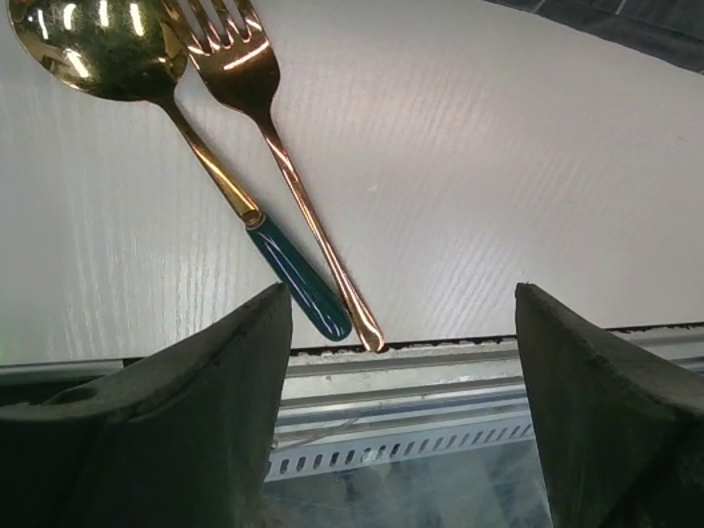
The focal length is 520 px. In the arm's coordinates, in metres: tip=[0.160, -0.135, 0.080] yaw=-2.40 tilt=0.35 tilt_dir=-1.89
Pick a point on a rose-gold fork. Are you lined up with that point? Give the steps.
Rose-gold fork: at (288, 178)
Spot straight below the gripper: (347, 165)
Error right in the picture: about -0.023 m
Error up in the picture: about 0.002 m
Picture right, in the arm's axes = (cos(yaw), sin(yaw)) = (cos(-2.40), sin(-2.40)) = (-0.737, -0.675)
Picture up, in the arm's axes = (-sin(yaw), cos(yaw)) = (0.675, -0.737)
Move = error right * picture right + error up * picture up = -0.023 * (-0.737, -0.675) + 0.002 * (0.675, -0.737) = (0.018, 0.014) m
Target = tip + move = (0.160, -0.135) + (0.018, 0.014) = (0.178, -0.121) m
Distance to move = sqrt(0.018^2 + 0.014^2) = 0.023 m
Lined up (within 0.02 m)? 0.023 >= 0.02, so no
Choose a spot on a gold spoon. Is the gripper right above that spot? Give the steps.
Gold spoon: at (208, 168)
Spot straight below the gripper: (347, 165)
Error right in the picture: about -0.049 m
Error up in the picture: about 0.012 m
Picture right, in the arm's axes = (cos(yaw), sin(yaw)) = (cos(-2.40), sin(-2.40)) = (-0.737, -0.675)
Picture up, in the arm's axes = (-sin(yaw), cos(yaw)) = (0.675, -0.737)
Move = error right * picture right + error up * picture up = -0.049 * (-0.737, -0.675) + 0.012 * (0.675, -0.737) = (0.044, 0.024) m
Target = tip + move = (0.160, -0.135) + (0.044, 0.024) = (0.204, -0.111) m
Distance to move = sqrt(0.044^2 + 0.024^2) = 0.050 m
Lined up (within 0.02 m)? 0.050 >= 0.02, so no
